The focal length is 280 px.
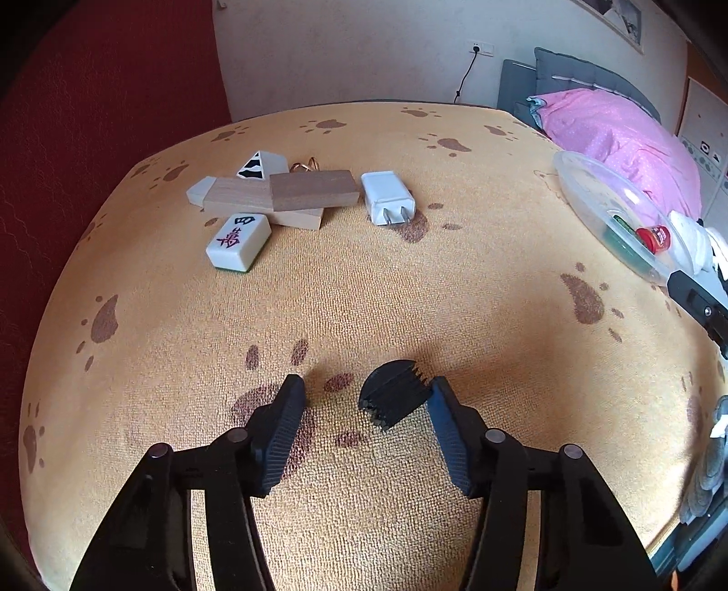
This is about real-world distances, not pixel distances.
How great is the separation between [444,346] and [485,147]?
0.960 ft

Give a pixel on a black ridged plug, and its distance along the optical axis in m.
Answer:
[395,394], 0.110 m

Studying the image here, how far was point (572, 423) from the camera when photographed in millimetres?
110

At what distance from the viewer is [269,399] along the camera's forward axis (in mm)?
123

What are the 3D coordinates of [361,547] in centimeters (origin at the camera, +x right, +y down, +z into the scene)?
(-0.1, 9.8, 8.5)

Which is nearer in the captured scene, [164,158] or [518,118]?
[164,158]

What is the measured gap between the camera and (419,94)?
119.1 cm

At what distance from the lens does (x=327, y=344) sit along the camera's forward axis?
13.9 centimetres

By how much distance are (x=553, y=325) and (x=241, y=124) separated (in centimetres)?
50.3

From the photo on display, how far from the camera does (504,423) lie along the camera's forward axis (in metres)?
0.114

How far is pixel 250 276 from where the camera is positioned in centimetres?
16.6

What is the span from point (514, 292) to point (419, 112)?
14.40 inches

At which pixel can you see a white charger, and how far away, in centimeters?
[387,198], 17.5 centimeters

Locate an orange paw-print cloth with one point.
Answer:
(410, 291)

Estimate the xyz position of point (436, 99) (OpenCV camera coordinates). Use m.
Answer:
(0.402, -1.182, 1.219)

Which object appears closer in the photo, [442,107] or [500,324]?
[500,324]

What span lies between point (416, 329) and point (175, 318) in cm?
14.6

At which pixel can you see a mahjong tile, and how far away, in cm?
[239,243], 15.6 cm

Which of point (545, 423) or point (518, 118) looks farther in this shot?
point (518, 118)

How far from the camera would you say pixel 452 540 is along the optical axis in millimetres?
84

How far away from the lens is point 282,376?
5.11 inches
